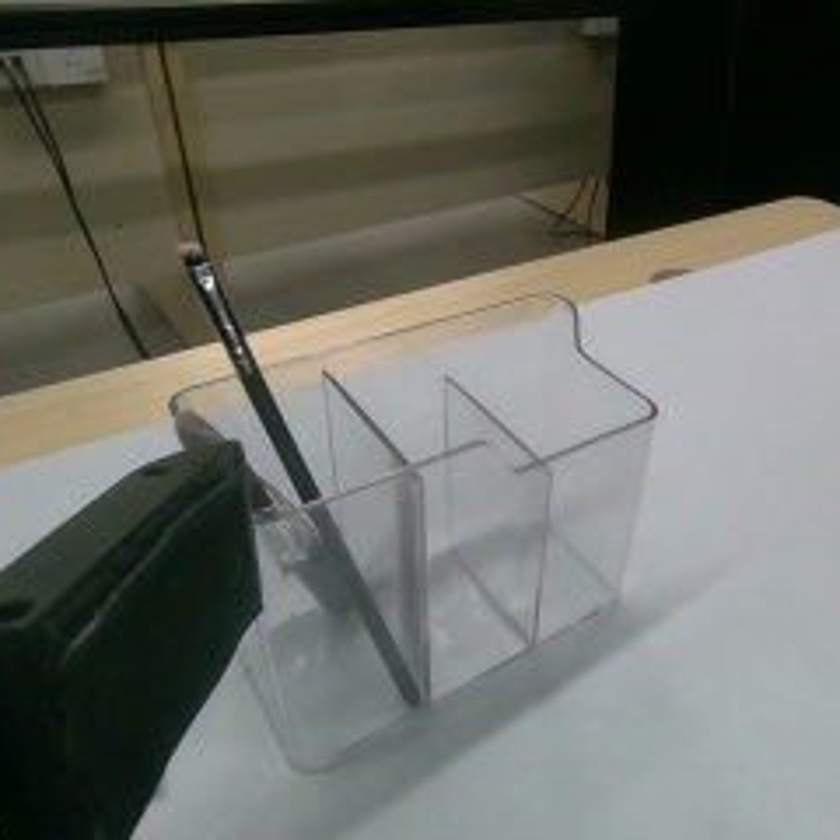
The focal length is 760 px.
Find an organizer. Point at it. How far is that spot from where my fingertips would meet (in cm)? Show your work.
Where the fingertips would meet: at (599, 464), depth ≈ 11.2 cm
Organizer: at (428, 425), depth ≈ 25.3 cm
Ahead = object depth - fingertip depth = 25.3 - 11.2 = 14.1 cm
Right of the fingertips ≈ -4.4 cm
Down from the fingertips ≈ -0.5 cm
Total distance = √(ahead² + right² + down²) = √(14.1² + (-4.4)² + (-0.5)²) = 14.8 cm
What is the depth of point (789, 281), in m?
0.516
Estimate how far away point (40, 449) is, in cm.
36.5
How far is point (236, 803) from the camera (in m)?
0.213
